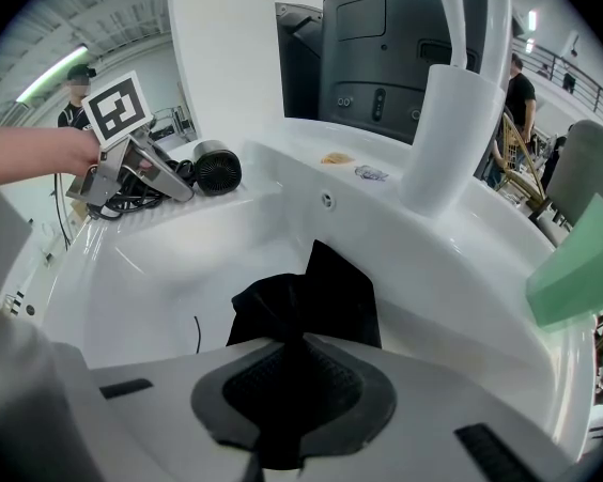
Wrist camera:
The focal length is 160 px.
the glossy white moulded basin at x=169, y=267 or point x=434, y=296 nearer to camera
point x=434, y=296
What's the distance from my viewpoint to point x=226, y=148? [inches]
8.4 inches
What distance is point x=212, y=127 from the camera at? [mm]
322 millimeters
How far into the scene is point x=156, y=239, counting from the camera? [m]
0.182 meters
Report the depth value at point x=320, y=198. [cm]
20.2 centimeters
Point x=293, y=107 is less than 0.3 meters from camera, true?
no
